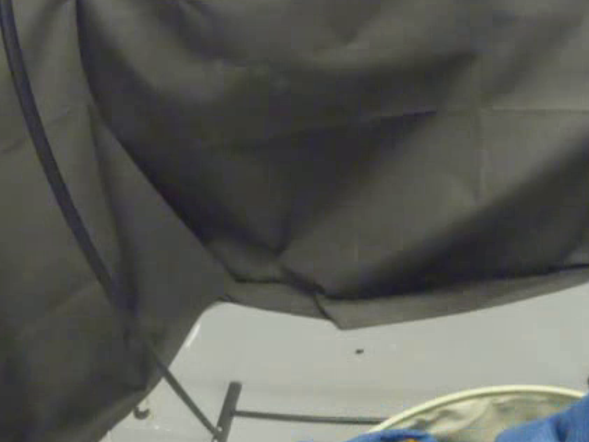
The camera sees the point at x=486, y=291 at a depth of 1235 millimetres.
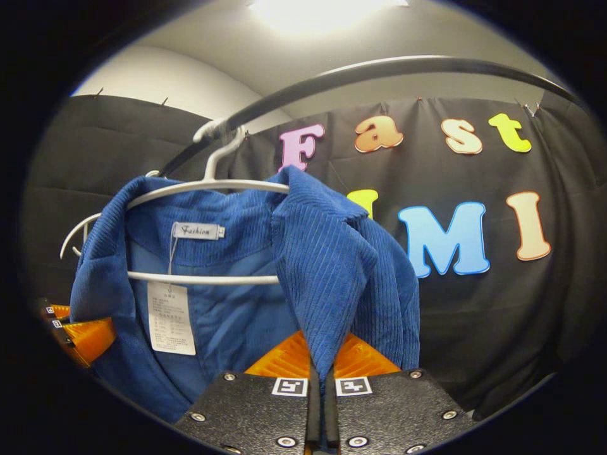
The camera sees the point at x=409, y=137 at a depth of 714 millimetres.
